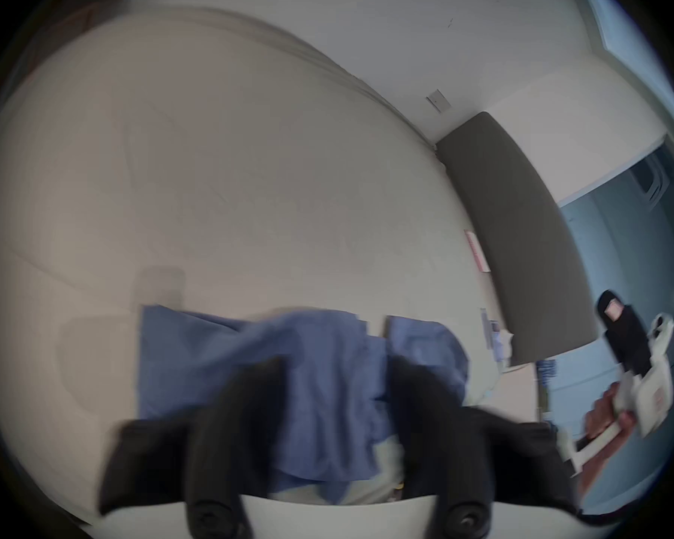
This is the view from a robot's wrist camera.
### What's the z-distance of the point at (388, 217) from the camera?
41.2 centimeters

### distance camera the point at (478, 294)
65.5 centimeters

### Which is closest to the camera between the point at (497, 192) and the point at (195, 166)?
the point at (195, 166)

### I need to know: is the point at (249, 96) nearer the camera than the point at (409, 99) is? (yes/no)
yes

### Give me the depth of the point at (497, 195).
89.9 centimeters

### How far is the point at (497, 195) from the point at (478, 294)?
66.1 centimeters

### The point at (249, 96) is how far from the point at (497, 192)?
121.3 centimeters

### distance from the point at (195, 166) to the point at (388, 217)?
34.7 centimeters

